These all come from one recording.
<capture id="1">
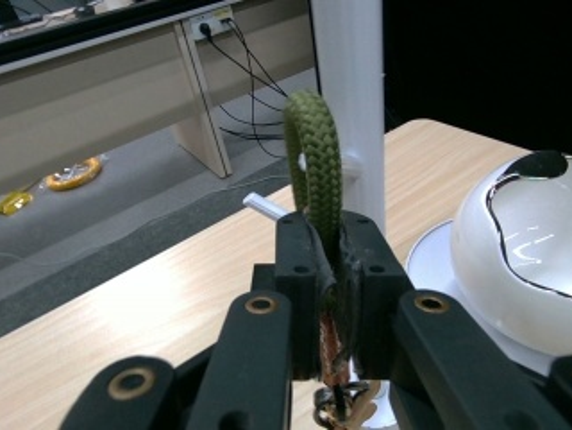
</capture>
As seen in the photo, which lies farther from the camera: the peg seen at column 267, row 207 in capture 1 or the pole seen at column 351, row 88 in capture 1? The peg is deeper.
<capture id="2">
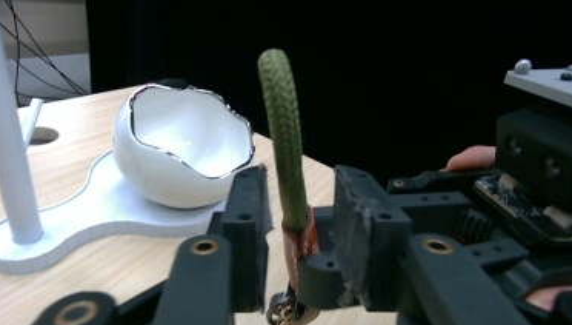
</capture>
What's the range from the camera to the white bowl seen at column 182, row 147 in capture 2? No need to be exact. Roughly 0.4 metres.
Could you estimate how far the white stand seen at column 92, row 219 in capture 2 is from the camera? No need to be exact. Somewhere near 0.3 metres.
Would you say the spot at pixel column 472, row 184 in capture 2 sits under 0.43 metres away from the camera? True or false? True
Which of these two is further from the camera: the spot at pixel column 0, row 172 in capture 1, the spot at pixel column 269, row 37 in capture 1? The spot at pixel column 269, row 37 in capture 1 sits farther back.
